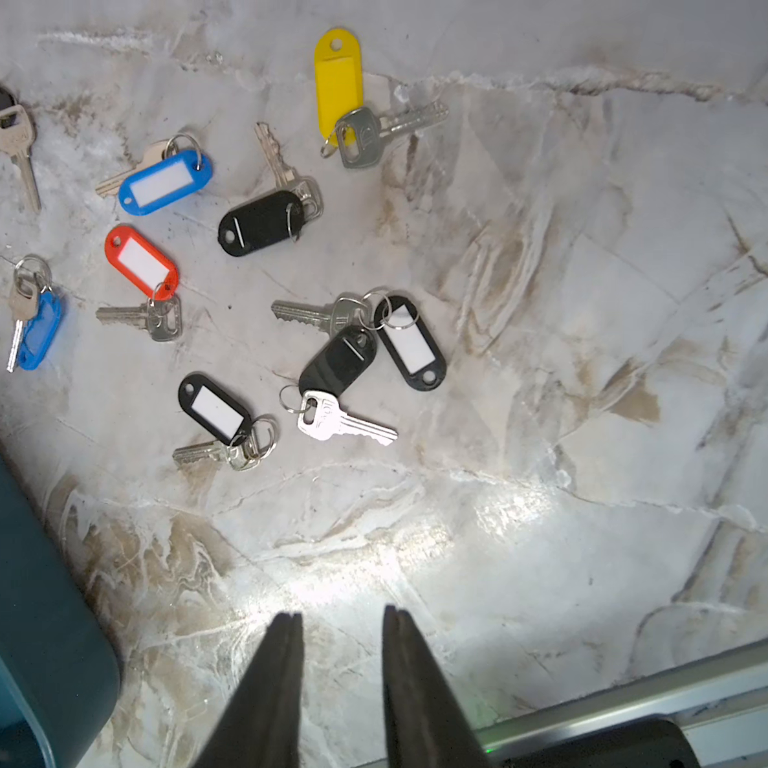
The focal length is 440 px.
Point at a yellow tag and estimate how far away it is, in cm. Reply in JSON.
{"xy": [337, 52], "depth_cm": 20.7}
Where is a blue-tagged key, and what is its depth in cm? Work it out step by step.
Position in the image: (178, 176)
Endpoints: (120, 204), (210, 160)
Size in the image = √((210 − 120)² + (204 − 160)²) = 100 px
Actual size ≈ 5.0 cm
Distance from the camera = focal length × actual size ÷ size in the image = 440 × 5.0 ÷ 100 = 22.0 cm
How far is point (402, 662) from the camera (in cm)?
7.7
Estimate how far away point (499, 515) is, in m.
0.222
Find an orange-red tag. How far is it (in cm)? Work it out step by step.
Position in the image: (134, 257)
Endpoints: (108, 233), (174, 292)
Size in the image = √((174 − 108)² + (292 − 233)²) = 89 px
Actual size ≈ 5.0 cm
Distance from the camera = focal length × actual size ÷ size in the image = 440 × 5.0 ÷ 89 = 24.7 cm
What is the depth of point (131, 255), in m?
0.238
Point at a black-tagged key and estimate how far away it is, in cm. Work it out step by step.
Position in the image: (208, 402)
Endpoints: (181, 382), (247, 436)
Size in the image = √((247 − 181)² + (436 − 382)²) = 85 px
Actual size ≈ 4.7 cm
Distance from the camera = focal length × actual size ÷ size in the image = 440 × 4.7 ÷ 85 = 24.3 cm
